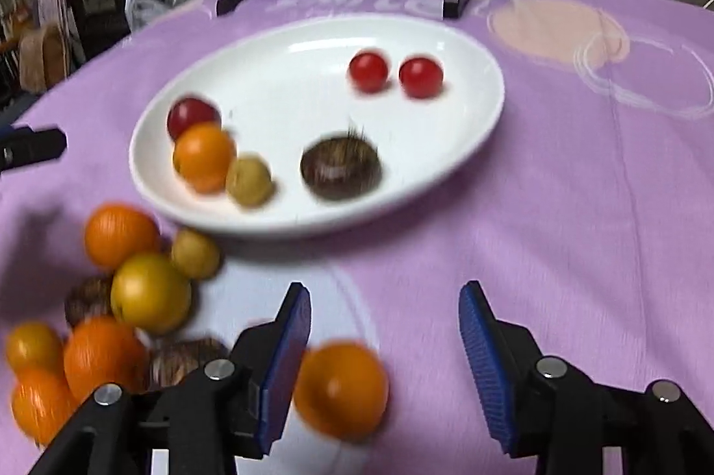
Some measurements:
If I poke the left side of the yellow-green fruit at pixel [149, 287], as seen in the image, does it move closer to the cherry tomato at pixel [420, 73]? Yes
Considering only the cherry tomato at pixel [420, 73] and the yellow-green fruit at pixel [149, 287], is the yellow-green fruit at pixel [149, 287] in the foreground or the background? The foreground
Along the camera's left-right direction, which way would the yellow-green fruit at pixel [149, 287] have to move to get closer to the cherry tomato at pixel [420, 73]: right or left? Right
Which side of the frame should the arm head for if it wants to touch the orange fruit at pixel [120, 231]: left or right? Left
